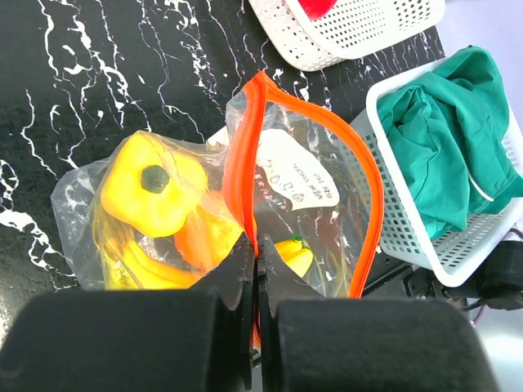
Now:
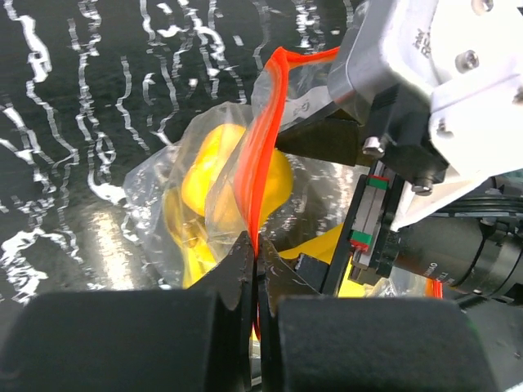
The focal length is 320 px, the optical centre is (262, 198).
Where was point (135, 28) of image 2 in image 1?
[38, 65]
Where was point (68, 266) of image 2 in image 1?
out of view
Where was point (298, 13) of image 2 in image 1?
[194, 59]
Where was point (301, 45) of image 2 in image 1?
[199, 84]
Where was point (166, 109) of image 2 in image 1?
[74, 138]
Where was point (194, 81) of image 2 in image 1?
[101, 112]
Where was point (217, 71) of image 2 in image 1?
[122, 104]
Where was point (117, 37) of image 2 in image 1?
[19, 72]
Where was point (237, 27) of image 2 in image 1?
[139, 68]
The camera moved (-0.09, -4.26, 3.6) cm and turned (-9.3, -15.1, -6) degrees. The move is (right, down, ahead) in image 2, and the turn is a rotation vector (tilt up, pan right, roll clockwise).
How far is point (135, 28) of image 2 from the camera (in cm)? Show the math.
Same point in image 1: (38, 65)
Lens distortion: small
With the camera's turn undone = (38, 65) rotated by (9.3, 15.1, 6) degrees = (150, 4)
Disparity in y = 4 - 28 = -24 px
Pixels from centre = 4 - 198 = -194 px
Depth = (focal length * move down - pixels from centre * move ahead) / disparity = (320 * (-4.26) - (-194) * 3.6) / (-24) = (-1363.2 - (-698.4)) / (-24) = -664.8 / (-24) = 27.7 cm
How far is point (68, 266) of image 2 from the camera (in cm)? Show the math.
Same point in image 1: out of view, so can't triangulate
Depth by eye ≈ 26.4 cm
